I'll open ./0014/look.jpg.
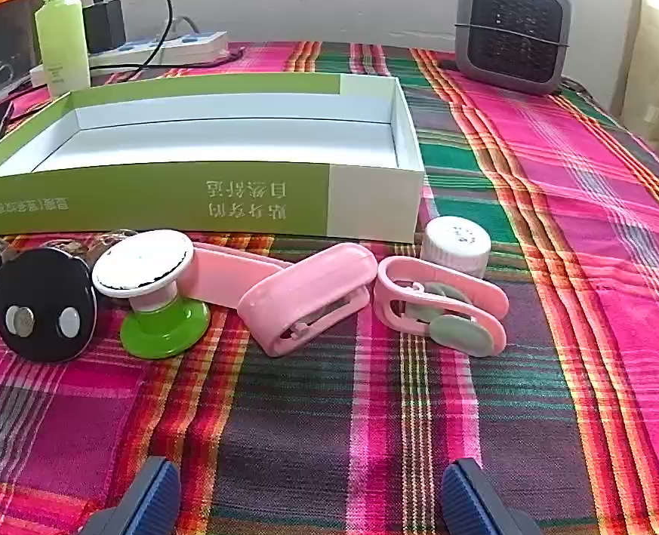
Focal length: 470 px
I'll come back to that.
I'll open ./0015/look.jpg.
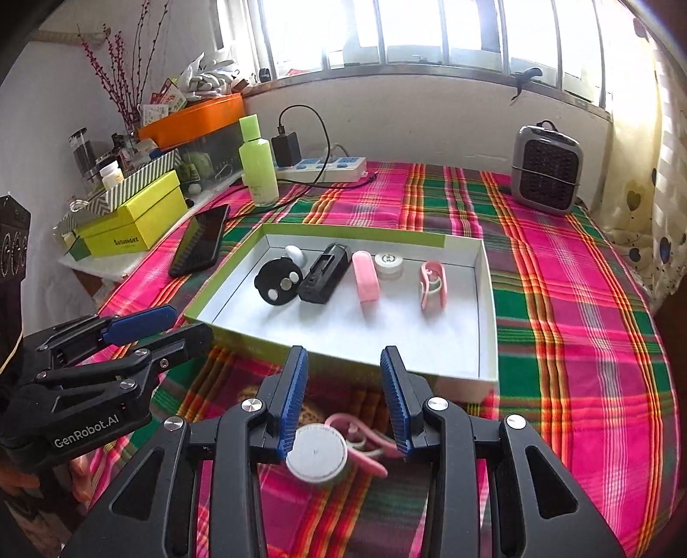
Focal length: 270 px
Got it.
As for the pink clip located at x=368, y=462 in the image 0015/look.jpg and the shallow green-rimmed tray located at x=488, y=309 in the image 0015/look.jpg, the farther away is the shallow green-rimmed tray.
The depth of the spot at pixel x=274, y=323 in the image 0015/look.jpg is 229 millimetres.
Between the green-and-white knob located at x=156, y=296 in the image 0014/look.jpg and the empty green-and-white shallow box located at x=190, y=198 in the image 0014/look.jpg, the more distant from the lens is the empty green-and-white shallow box.
